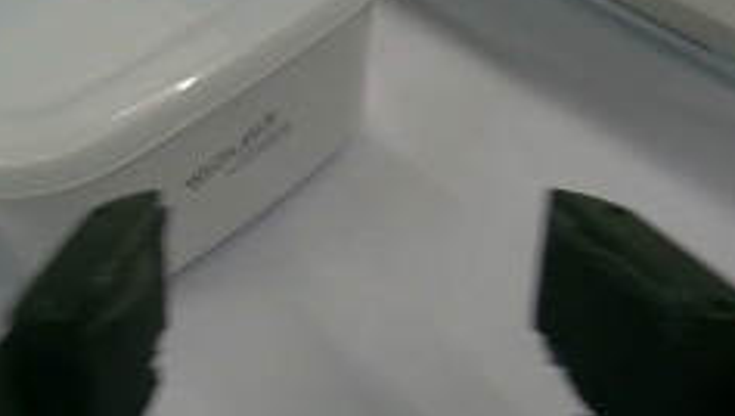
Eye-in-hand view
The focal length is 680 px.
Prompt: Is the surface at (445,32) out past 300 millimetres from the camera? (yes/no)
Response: No.

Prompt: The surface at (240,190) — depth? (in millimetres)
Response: 164

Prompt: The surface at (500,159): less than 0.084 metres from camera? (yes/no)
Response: No.

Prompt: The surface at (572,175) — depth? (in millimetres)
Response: 194

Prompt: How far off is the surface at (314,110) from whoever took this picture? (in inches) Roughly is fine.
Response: 6

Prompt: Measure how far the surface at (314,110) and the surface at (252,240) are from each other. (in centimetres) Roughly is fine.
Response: 4

